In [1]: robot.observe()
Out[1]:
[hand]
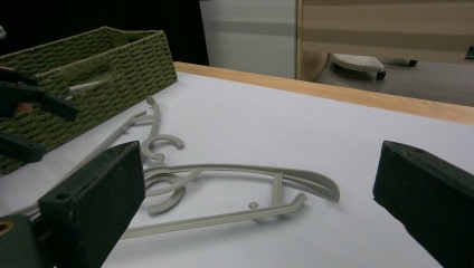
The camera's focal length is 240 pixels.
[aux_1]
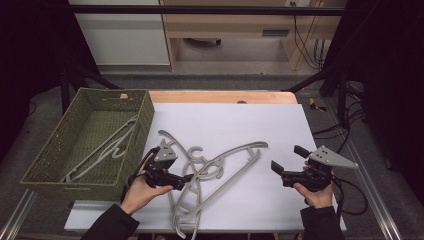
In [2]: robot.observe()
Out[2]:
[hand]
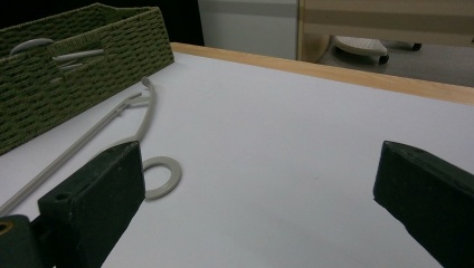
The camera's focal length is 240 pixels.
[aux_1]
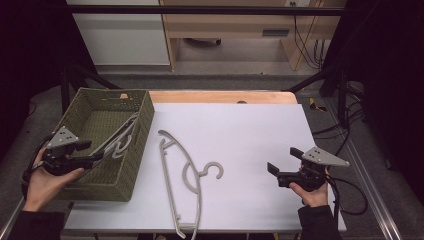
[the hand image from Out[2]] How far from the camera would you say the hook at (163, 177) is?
11.5 inches
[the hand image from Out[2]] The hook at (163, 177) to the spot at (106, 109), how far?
8.9 inches
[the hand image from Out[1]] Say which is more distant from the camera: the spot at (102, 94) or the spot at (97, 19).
the spot at (97, 19)
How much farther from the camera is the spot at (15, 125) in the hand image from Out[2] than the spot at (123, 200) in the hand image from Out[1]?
11.4 inches
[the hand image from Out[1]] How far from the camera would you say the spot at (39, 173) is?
14.5 inches
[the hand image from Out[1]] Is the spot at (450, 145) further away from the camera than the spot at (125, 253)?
yep
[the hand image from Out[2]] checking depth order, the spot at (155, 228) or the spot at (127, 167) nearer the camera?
the spot at (127, 167)
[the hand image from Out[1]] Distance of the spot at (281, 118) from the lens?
16.1 inches
